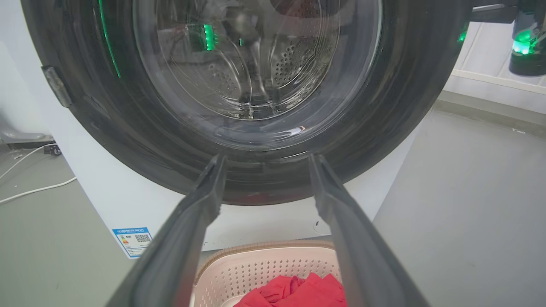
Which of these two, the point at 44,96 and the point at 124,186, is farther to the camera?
the point at 124,186

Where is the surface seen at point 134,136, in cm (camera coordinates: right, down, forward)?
(-18.3, -1.5, 27.4)

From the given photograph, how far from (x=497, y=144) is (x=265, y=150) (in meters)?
1.351

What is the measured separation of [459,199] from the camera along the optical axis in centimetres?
70.4

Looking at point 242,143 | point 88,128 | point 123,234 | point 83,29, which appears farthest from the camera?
point 123,234

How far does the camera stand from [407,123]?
1.015ft

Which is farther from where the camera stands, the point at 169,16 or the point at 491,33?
the point at 491,33

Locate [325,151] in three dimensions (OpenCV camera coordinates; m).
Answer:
(0.086, 0.005, 0.332)

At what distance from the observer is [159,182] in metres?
0.315

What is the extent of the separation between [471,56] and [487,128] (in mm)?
567

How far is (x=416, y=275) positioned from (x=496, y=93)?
1.604 meters

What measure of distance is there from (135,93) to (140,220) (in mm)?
267

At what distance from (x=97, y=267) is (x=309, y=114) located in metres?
0.610

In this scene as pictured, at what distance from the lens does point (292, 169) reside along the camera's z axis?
33.9 cm

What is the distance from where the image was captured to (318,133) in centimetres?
33.1

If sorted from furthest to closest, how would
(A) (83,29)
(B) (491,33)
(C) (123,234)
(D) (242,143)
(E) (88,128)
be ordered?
1. (B) (491,33)
2. (C) (123,234)
3. (D) (242,143)
4. (E) (88,128)
5. (A) (83,29)

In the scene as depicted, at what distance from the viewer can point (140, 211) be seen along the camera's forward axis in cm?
38.7

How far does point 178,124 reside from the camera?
307 mm

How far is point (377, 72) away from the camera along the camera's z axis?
0.289 metres

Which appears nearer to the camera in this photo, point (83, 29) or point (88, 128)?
point (83, 29)

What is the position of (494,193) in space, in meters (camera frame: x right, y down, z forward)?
(0.826, 0.171, 0.727)

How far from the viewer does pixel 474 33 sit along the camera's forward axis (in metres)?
1.280

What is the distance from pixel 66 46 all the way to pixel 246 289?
48.8cm
